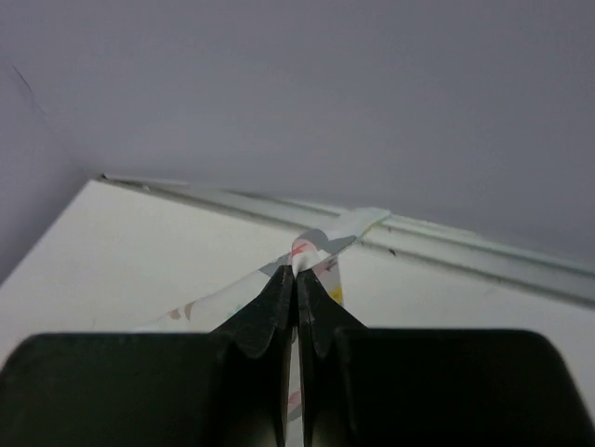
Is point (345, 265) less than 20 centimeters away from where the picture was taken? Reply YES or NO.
NO.

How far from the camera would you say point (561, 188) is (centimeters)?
Around 29.1 centimeters.

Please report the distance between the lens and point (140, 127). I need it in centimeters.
Around 49.3 centimeters.

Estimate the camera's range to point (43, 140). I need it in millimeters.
Around 578 millimeters.

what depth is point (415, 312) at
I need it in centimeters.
Around 33.0 centimeters.

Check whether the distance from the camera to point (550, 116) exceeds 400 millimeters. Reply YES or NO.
NO.

